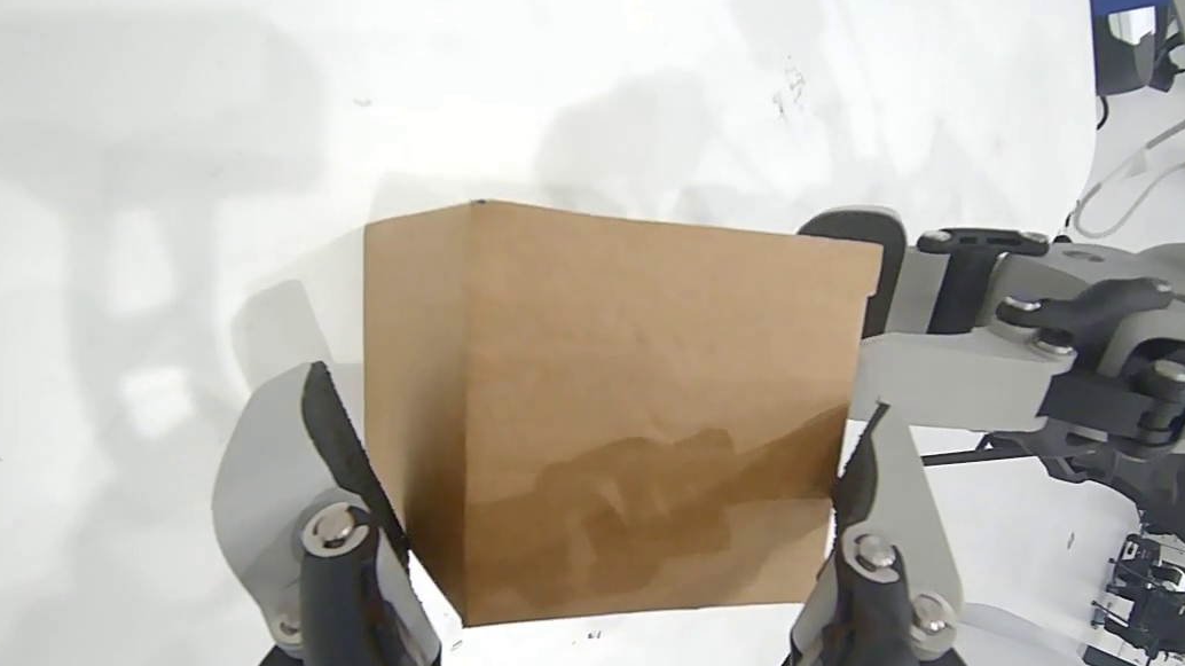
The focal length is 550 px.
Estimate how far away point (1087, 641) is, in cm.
497.2
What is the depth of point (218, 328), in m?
0.14
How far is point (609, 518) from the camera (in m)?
0.11
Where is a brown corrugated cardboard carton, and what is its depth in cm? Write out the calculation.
Position in the image: (609, 413)
Edges: (582, 614), (626, 220)
Size in the image = √((626 − 582)² + (614 − 220)²) = 396 px
True size ≈ 7.6 cm
Depth = focal length × true size ÷ size in the image = 550 × 7.6 ÷ 396 = 10.6 cm
